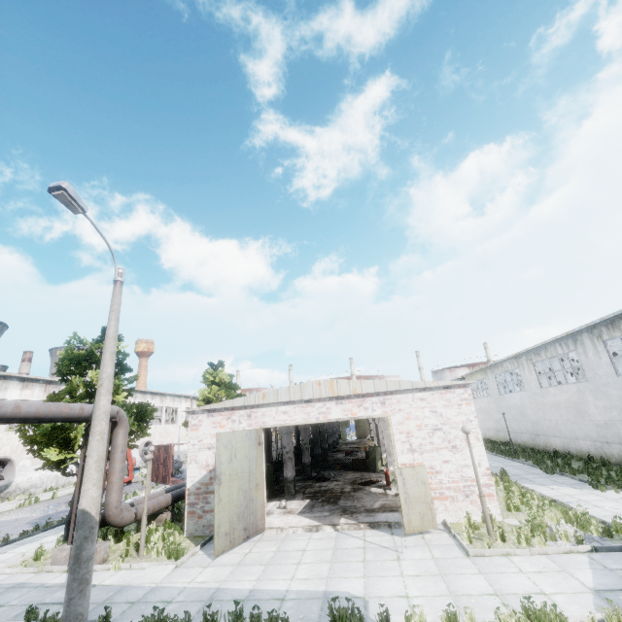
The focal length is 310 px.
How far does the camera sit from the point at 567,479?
16.4m

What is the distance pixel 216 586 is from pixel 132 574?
10.9 feet

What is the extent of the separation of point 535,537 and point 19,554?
1909cm

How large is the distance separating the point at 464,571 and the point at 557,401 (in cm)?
2054

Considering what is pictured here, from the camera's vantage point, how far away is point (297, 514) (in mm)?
14250

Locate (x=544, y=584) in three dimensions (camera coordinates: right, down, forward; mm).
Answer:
(5487, 6422, 7301)

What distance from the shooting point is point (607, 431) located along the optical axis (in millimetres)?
18594

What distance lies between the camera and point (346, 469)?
2522 cm

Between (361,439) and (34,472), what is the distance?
44971 mm

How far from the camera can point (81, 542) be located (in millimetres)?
7094

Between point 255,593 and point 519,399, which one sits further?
point 519,399

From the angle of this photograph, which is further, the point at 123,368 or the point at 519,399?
the point at 519,399

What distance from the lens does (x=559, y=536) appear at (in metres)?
9.46

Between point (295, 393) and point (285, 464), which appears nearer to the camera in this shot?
point (295, 393)

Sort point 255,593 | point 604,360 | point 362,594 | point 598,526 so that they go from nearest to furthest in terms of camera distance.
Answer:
point 362,594, point 255,593, point 598,526, point 604,360

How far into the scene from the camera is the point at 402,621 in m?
6.46

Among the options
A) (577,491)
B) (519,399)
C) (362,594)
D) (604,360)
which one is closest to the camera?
(362,594)

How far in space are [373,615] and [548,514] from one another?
7.43 metres

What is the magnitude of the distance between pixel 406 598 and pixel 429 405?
7025 millimetres

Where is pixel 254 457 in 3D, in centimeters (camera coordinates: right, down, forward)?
(-237, 611, 1298)

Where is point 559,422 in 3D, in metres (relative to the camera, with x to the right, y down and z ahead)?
(18.45, 8.27, 23.11)

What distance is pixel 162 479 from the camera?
2716 cm

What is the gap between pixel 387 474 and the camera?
18.4 meters
